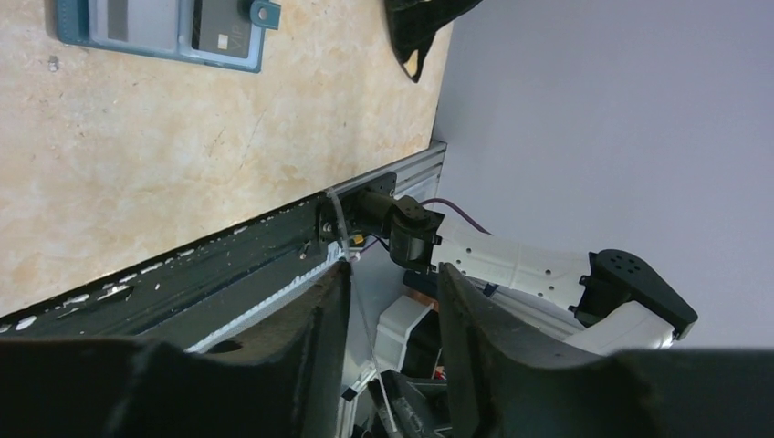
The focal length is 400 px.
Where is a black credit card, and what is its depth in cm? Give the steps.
Position in the image: (229, 18)
Edges: (193, 26), (251, 29)
Apparent size = sqrt((251 - 193)**2 + (29 - 26)**2) = 58 px
Actual size ~ 4.9 cm
Depth = focal length * actual size / apparent size = 400 * 4.9 / 58 = 33.8 cm
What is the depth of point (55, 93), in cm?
24.8
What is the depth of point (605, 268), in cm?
45.8
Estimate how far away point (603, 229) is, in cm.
73.4
